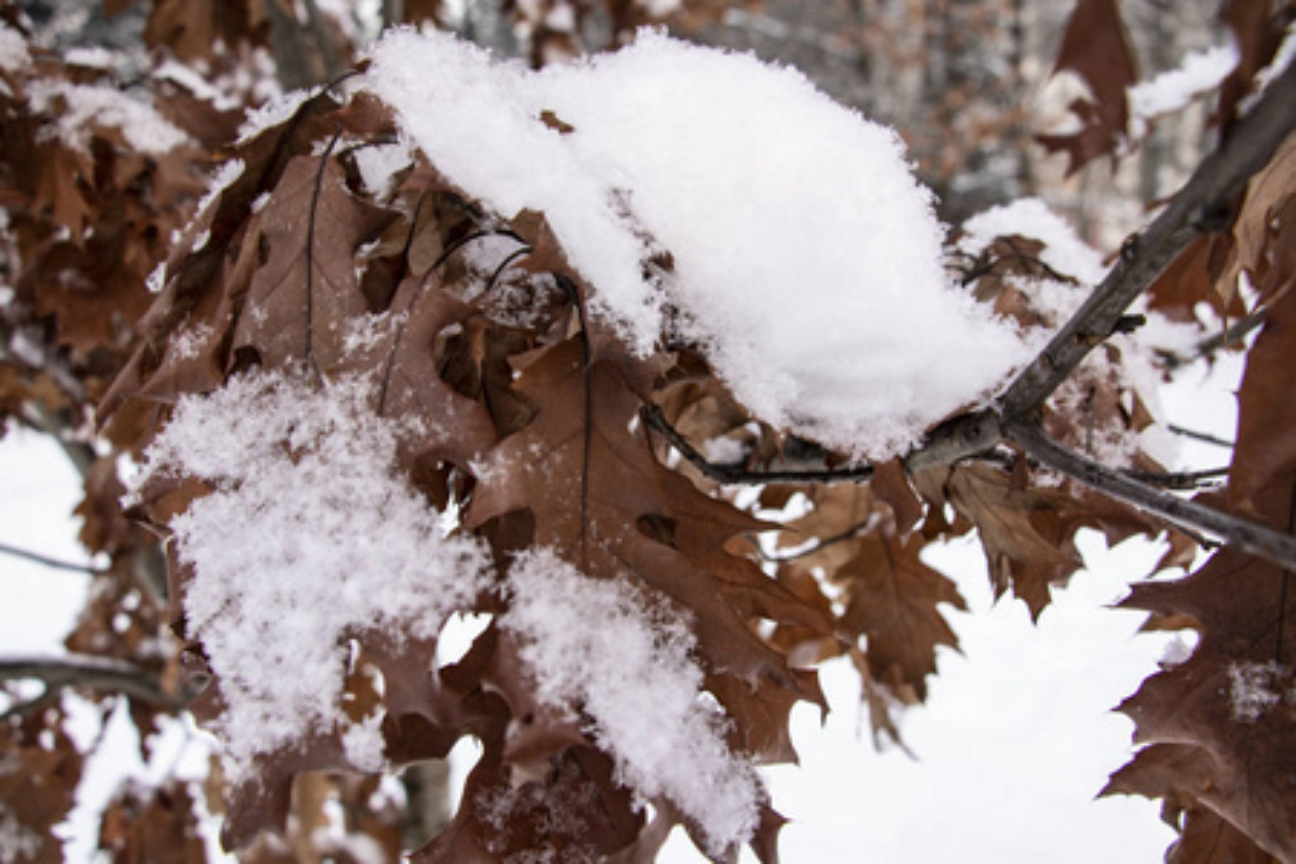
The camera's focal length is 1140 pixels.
- i need the depth for the brown leaf located at <612, 496>
- 352 mm
- i need the depth for pixel <398, 727>
- 341 mm
- i need the depth for the snow clump located at <727, 226>
- 395 mm
- i need the depth for pixel <1288, 695>
- 348 mm
- i need the depth for pixel <390, 416>
- 353 mm
- i need the depth for pixel <234, 505>
- 349 mm
- what is distance between the snow clump located at <727, 226> and pixel <398, 727>
- 197 mm
